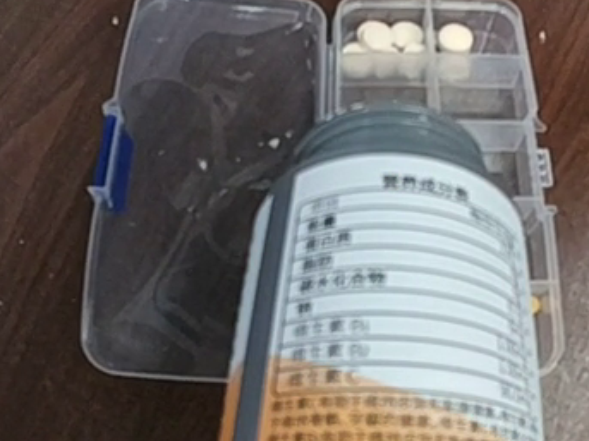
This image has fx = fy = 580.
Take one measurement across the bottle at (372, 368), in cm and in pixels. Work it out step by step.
True size ≈ 4.4 cm
Opposite edges: (230, 368), (536, 368)
Size in the image = 536 − 230 = 306 px
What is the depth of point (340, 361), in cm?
7.1
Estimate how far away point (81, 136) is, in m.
0.191
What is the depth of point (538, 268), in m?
0.165
